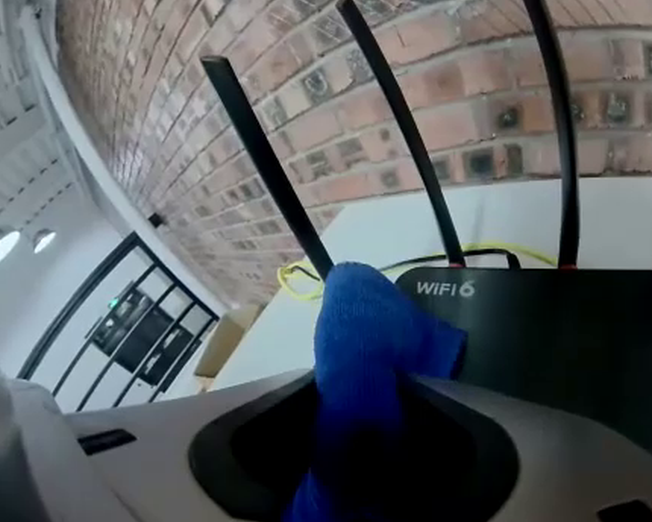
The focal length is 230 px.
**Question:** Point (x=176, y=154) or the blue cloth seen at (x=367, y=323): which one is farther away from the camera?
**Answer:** point (x=176, y=154)

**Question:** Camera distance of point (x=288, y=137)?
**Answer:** 16.3 inches

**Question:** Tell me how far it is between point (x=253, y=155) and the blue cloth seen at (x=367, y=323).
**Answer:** 3.6 inches

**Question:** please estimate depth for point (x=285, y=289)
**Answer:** 13.0 inches

